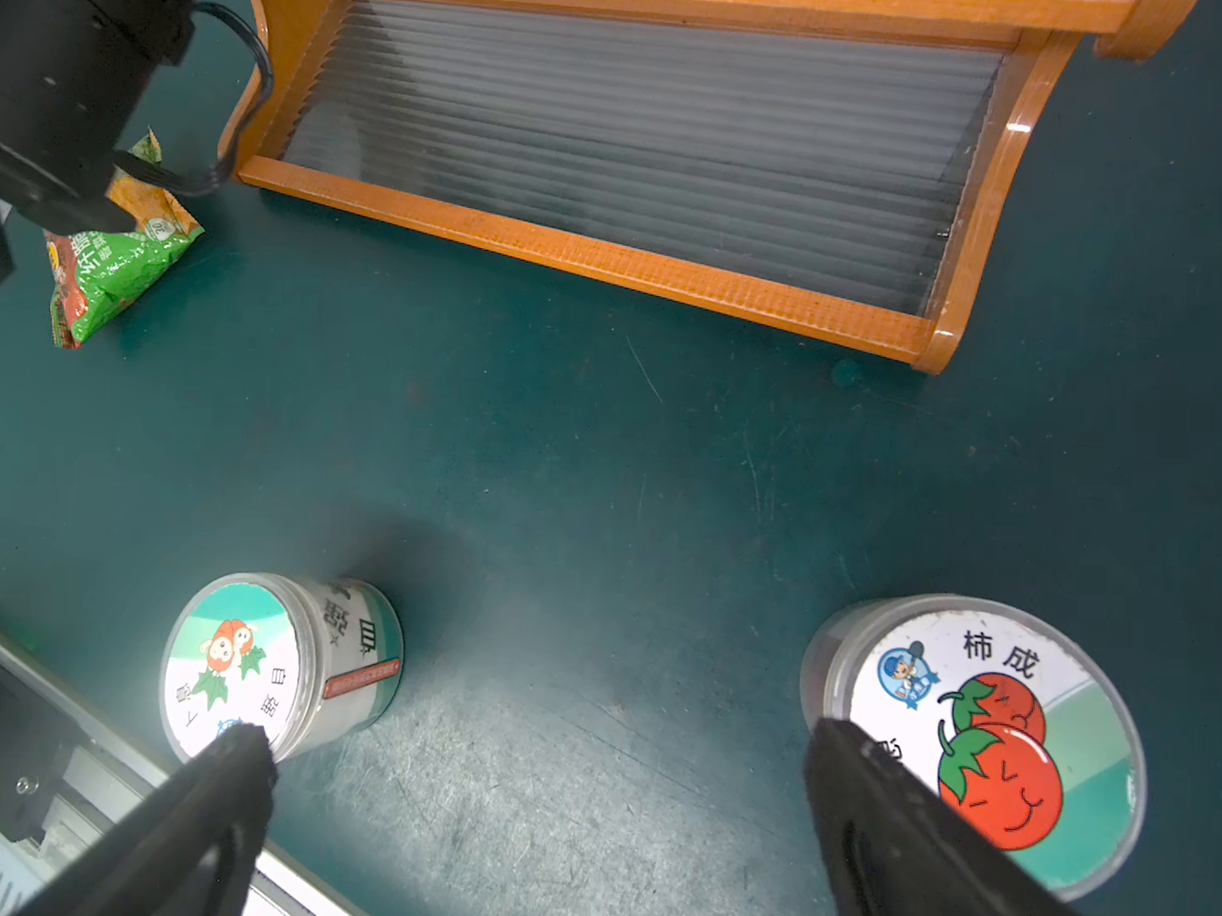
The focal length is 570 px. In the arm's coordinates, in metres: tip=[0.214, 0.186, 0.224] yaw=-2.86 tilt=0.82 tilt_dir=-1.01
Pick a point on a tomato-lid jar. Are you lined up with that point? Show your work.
Tomato-lid jar: pixel (998, 735)
Going straight down, the gripper lands at: (655, 678)
Offset right in the picture ≈ 0.114 m
Offset up in the picture ≈ -0.009 m
Picture right, in the arm's axes = (cos(yaw), sin(yaw)) = (cos(-2.86), sin(-2.86)) = (-0.961, -0.278)
Picture up, in the arm's axes = (-sin(yaw), cos(yaw)) = (0.278, -0.961)
Move = offset right * picture right + offset up * picture up = 0.114 * (-0.961, -0.278) + (-0.009) * (0.278, -0.961) = (-0.112, -0.023) m
New position = tip + move = (0.214, 0.186) + (-0.112, -0.023) = (0.102, 0.163) m
Distance to move = sqrt((-0.112)^2 + (-0.023)^2) = 0.114 m
Lined up (within 0.02 m)? 0.114 >= 0.02, so no
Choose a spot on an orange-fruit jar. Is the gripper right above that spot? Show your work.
Orange-fruit jar: pixel (227, 647)
Going straight down, the gripper lands at: (655, 678)
Offset right in the picture ≈ -0.188 m
Offset up in the picture ≈ 0.014 m
Picture right, in the arm's axes = (cos(yaw), sin(yaw)) = (cos(-2.86), sin(-2.86)) = (-0.961, -0.278)
Picture up, in the arm's axes = (-sin(yaw), cos(yaw)) = (0.278, -0.961)
Move = offset right * picture right + offset up * picture up = -0.188 * (-0.961, -0.278) + 0.014 * (0.278, -0.961) = (0.185, 0.039) m
New position = tip + move = (0.214, 0.186) + (0.185, 0.039) = (0.399, 0.225) m
Distance to move = sqrt(0.185^2 + 0.039^2) = 0.189 m
Lined up (within 0.02 m)? 0.189 >= 0.02, so no
